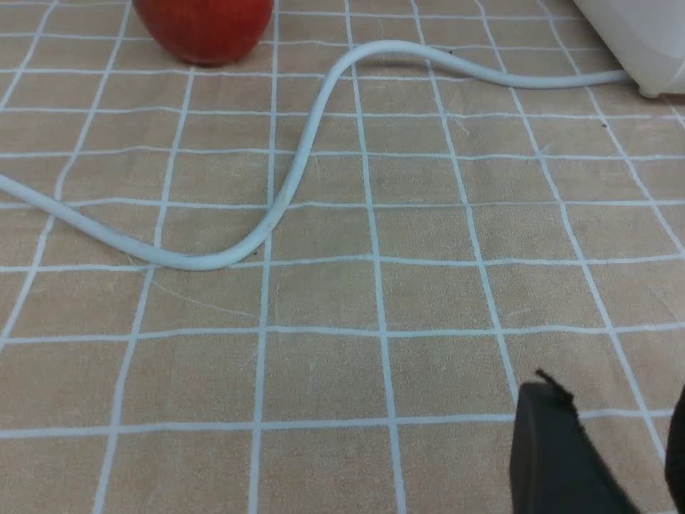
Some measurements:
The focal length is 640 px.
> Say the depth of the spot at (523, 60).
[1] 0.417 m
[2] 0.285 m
[1] 0.417 m
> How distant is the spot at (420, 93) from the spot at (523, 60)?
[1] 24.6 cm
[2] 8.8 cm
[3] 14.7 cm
[2] 8.8 cm
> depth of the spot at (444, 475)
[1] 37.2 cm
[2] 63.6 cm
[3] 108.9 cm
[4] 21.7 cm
[4] 21.7 cm
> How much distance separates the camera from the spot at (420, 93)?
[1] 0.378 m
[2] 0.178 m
[1] 0.378 m
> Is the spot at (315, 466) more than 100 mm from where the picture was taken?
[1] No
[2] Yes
[2] Yes
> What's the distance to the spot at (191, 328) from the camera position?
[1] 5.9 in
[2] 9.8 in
[2] 9.8 in
